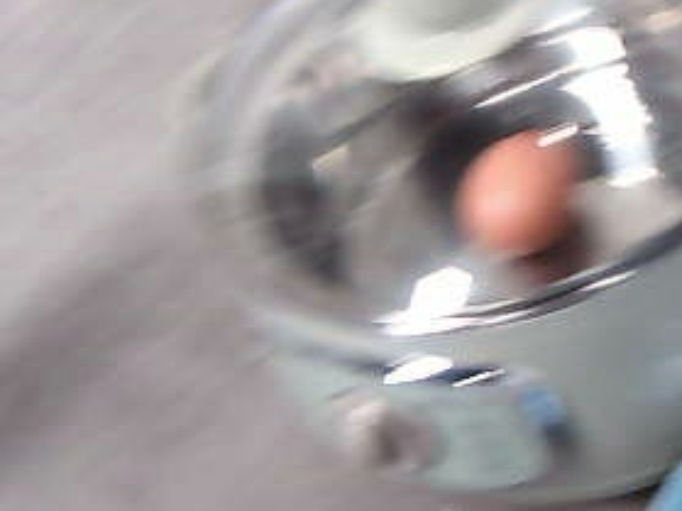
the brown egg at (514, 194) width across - 4.6cm.
